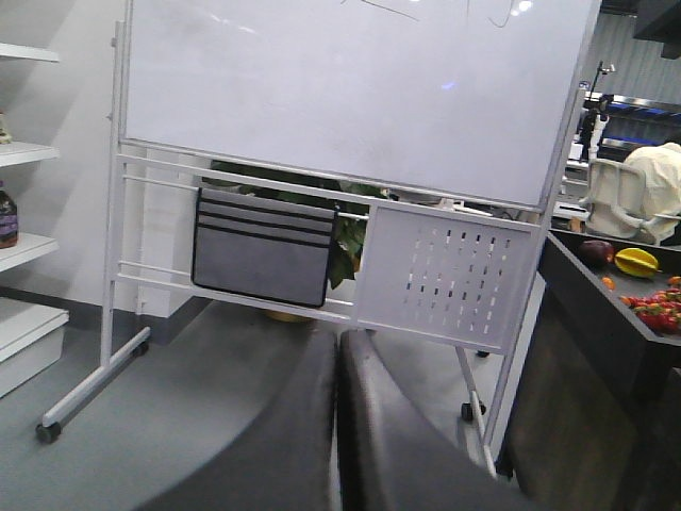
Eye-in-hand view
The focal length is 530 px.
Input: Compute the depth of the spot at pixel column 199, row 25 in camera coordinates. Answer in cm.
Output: Its depth is about 141.0 centimeters.
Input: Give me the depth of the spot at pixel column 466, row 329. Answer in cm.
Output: Depth: 153.0 centimeters.
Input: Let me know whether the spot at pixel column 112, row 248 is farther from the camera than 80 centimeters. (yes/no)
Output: yes
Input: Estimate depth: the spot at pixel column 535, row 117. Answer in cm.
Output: Close to 134.7 centimeters.
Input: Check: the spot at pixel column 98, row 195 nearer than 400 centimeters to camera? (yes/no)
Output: yes
